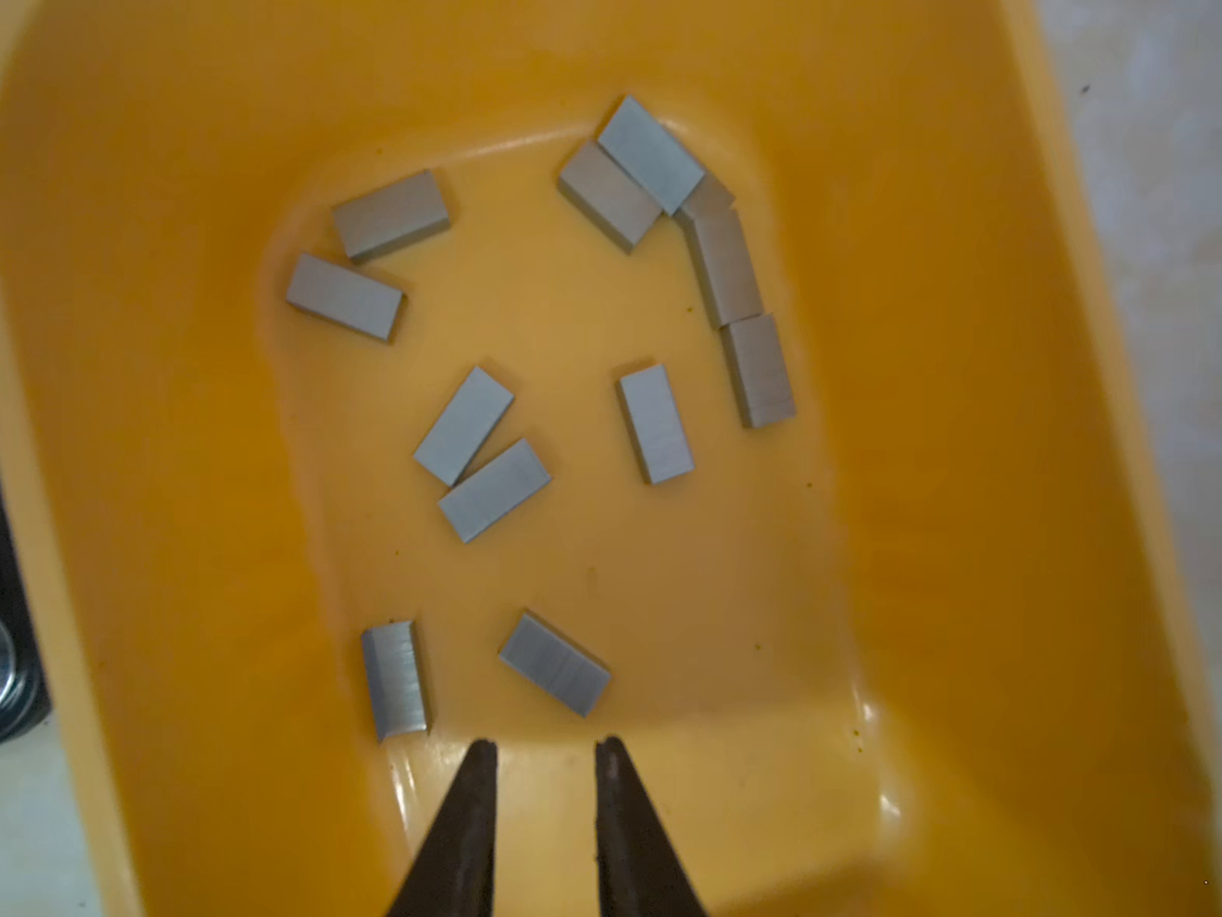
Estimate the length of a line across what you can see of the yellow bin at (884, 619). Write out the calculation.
Real span ≈ 16.8 cm
Opposite edges: (1, 468), (1149, 468)
Span in the image = 1149 − 1 = 1148 px
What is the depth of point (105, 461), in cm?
8.4
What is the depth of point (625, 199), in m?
0.135
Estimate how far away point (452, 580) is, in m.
0.137
